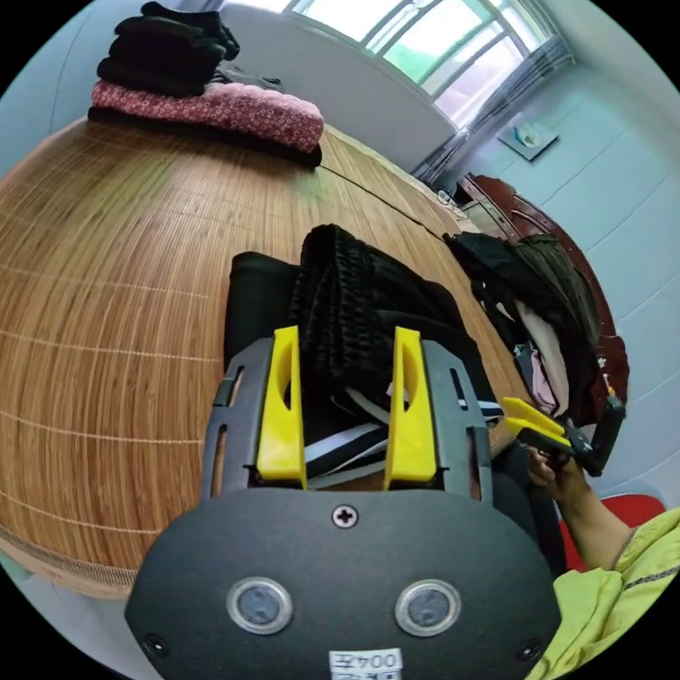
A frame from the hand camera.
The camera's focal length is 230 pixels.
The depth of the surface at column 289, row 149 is 45.8 cm.
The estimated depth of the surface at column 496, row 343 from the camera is 68.7 cm.
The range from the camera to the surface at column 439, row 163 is 201.2 cm.
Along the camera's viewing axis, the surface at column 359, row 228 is 50.2 cm out.
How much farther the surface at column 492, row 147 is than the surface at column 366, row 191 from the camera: 101.1 cm.
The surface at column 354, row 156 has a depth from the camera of 90.0 cm.
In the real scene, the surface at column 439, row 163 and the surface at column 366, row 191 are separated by 223.5 cm, point to point.
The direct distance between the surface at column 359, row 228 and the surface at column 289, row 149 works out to 28.1 cm.
